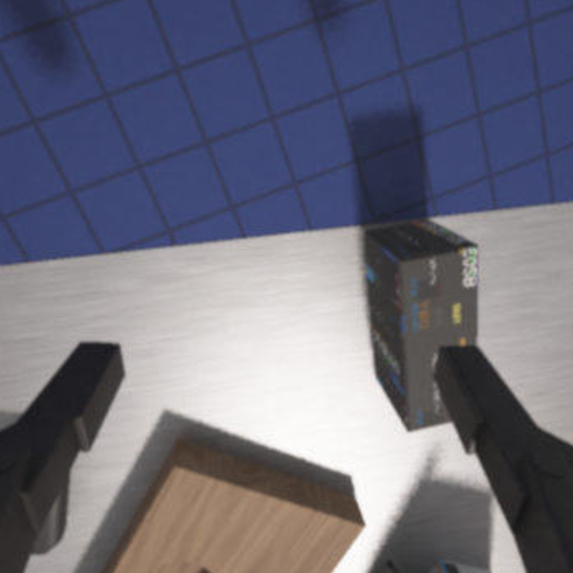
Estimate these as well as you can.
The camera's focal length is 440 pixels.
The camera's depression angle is 66°.
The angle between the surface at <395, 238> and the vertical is 0°.
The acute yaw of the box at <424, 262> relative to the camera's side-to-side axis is 82°.
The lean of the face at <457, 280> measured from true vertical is 90°.
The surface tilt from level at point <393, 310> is 89°.
